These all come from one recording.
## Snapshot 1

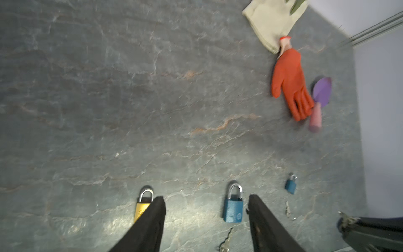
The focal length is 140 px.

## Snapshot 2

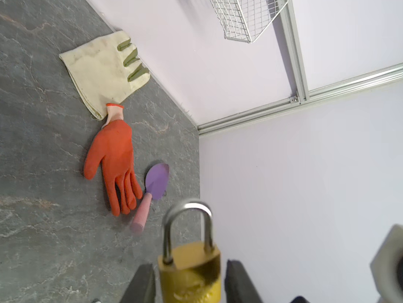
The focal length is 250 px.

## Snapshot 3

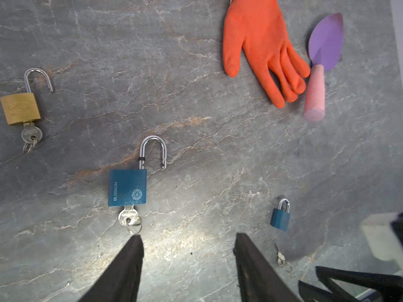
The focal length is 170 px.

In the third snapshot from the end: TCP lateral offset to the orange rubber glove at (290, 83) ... right by 22 cm
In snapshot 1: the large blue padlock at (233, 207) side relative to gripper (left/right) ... right
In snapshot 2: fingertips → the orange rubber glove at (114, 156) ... 41 cm
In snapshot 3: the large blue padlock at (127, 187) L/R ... left
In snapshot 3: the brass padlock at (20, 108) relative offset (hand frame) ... left by 15 cm, up by 5 cm and forward by 9 cm
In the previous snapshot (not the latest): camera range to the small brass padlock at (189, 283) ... 9 cm
